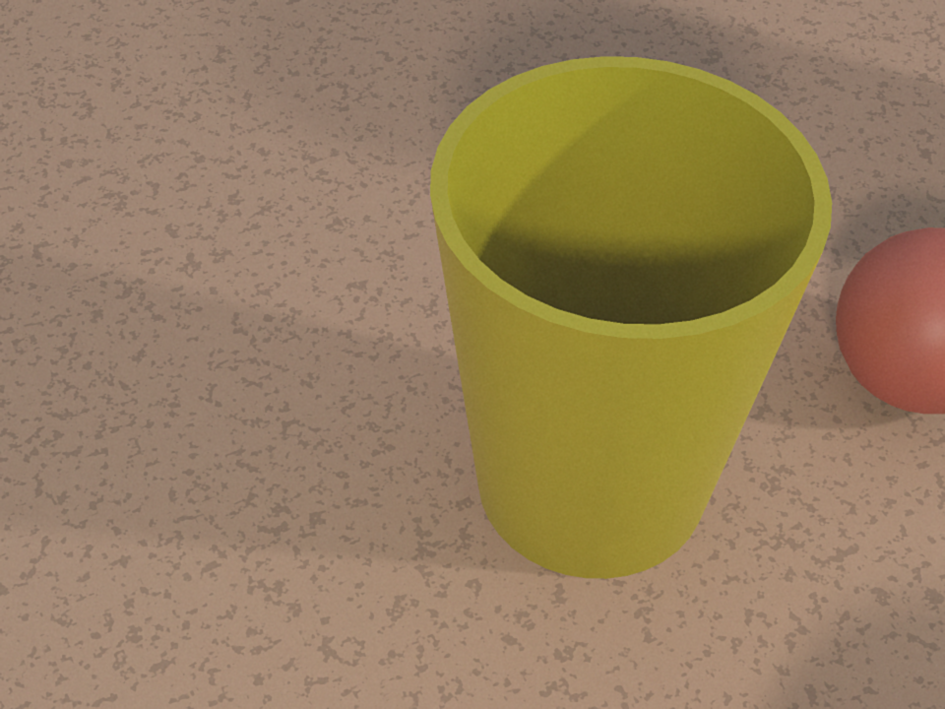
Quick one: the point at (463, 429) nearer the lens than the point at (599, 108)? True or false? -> False
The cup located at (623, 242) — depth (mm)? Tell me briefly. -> 331 millimeters.
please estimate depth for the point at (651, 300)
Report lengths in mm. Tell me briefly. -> Estimated at 339 millimeters.
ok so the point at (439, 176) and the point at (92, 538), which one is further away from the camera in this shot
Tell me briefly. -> The point at (92, 538) sits farther back.
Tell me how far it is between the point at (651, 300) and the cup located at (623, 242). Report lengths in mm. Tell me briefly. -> I get 15 millimeters.
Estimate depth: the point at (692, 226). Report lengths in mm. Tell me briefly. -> I'd say 322 millimeters.
